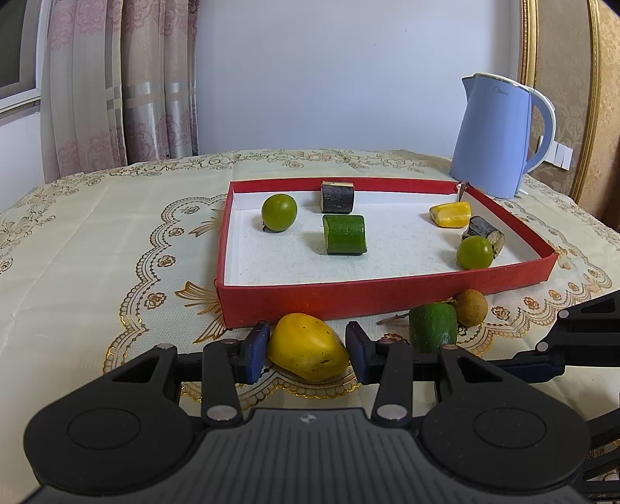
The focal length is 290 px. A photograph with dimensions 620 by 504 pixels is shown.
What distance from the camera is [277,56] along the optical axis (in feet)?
3.04

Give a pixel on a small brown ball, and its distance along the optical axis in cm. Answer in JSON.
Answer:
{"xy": [471, 308], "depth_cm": 17.8}

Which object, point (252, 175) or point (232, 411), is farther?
point (252, 175)

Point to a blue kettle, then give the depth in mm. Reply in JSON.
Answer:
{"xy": [499, 135], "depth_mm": 406}

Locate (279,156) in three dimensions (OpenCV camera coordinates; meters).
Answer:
(-0.053, -0.188, 0.511)

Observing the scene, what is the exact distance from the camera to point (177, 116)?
2.877ft

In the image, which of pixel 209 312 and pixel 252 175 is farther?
pixel 252 175

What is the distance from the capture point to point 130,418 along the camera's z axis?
0.167ft

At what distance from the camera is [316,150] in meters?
0.57

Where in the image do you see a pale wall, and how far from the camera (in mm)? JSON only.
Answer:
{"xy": [329, 69], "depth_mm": 925}

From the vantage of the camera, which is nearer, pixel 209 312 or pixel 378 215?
pixel 209 312

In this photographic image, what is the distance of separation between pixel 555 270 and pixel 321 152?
0.46m

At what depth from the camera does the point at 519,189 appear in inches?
19.92

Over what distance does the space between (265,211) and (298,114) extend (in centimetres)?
94.0

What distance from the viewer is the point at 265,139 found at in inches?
44.24

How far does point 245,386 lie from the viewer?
0.14 meters

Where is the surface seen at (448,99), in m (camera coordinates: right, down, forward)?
(0.528, -0.597, 0.882)

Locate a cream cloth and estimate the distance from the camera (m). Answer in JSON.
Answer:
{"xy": [97, 240], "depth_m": 0.252}

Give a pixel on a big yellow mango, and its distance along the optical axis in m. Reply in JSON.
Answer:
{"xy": [307, 347], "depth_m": 0.133}

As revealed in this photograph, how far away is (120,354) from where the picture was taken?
14.8 centimetres

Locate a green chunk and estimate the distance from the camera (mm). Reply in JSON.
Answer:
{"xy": [433, 327], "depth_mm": 155}

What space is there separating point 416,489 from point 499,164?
1.827 feet

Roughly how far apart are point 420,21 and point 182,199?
1.04 meters
